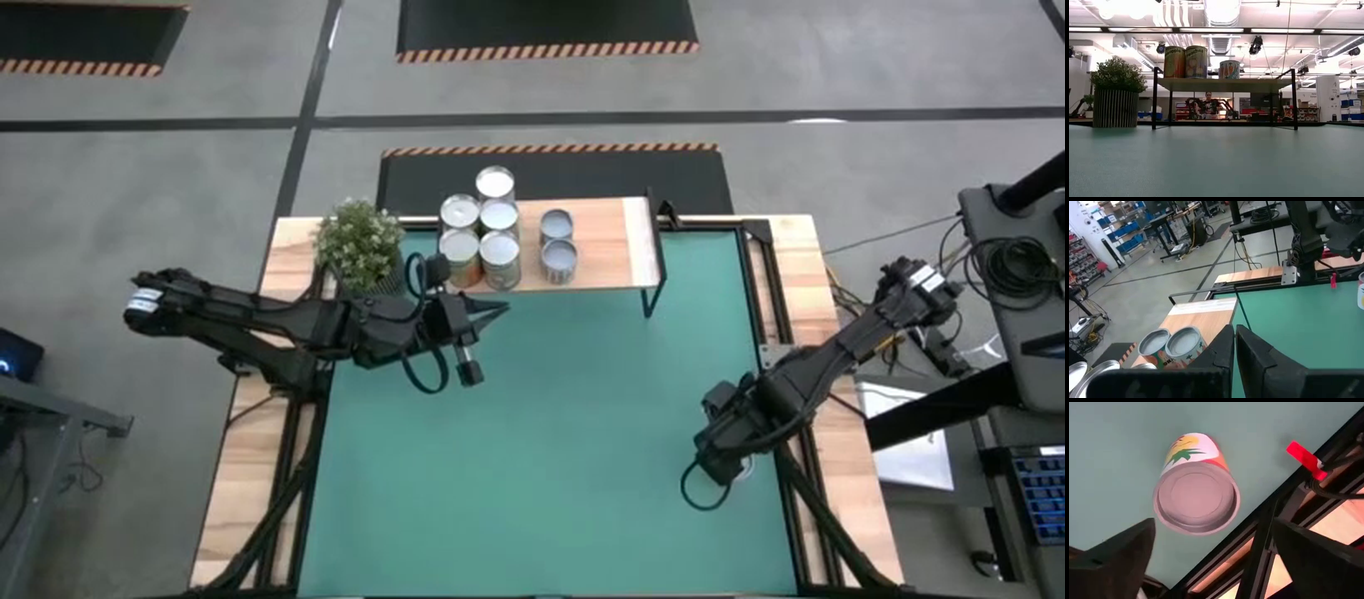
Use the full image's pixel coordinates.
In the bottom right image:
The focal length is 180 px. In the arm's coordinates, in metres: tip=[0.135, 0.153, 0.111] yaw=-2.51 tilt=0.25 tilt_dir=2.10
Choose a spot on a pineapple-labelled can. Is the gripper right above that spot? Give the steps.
Pineapple-labelled can: at (1194, 486)
Where the gripper would land: (1216, 486)
Offset right in the image ≈ -0.018 m
Offset up in the image ≈ -0.001 m
Image right, in the arm's axes = (cos(yaw), sin(yaw)) = (cos(-2.51), sin(-2.51)) = (-0.807, -0.590)
Image up, in the arm's axes = (-sin(yaw), cos(yaw)) = (0.590, -0.807)
Move = offset right × image right + offset up × image up = -0.018 × (-0.807, -0.590) + (-0.001) × (0.590, -0.807) = (0.014, 0.011) m
Goal = tip + move = (0.135, 0.153) + (0.014, 0.011) = (0.149, 0.164) m
Length of the move = √(0.014² + 0.011²) = 0.018 m
Lined up (within 0.02 m)? 0.018 < 0.02, so yes
